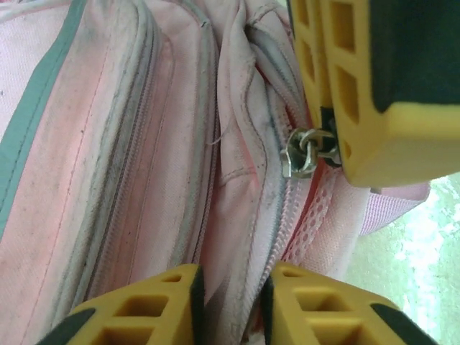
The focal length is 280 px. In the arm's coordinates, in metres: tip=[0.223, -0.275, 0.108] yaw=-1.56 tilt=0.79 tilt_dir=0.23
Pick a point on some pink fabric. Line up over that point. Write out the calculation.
Pink fabric: pixel (230, 237)
Spot straight below the gripper: (229, 272)
Offset right in the image ~ -0.001 m
Offset up in the image ~ 0.012 m
Image right, in the arm's axes = (cos(yaw), sin(yaw)) = (cos(-1.56), sin(-1.56)) = (0.011, -1.000)
Image up, in the arm's axes = (-sin(yaw), cos(yaw)) = (1.000, 0.011)
Move = offset right * image right + offset up * image up = -0.001 * (0.011, -1.000) + 0.012 * (1.000, 0.011) = (0.012, 0.001) m
Goal = tip + move = (0.223, -0.275) + (0.012, 0.001) = (0.235, -0.274) m
Length of the move = sqrt(0.012**2 + 0.001**2) = 0.012 m
Lined up already (within 0.02 m)? 0.012 < 0.02, so yes
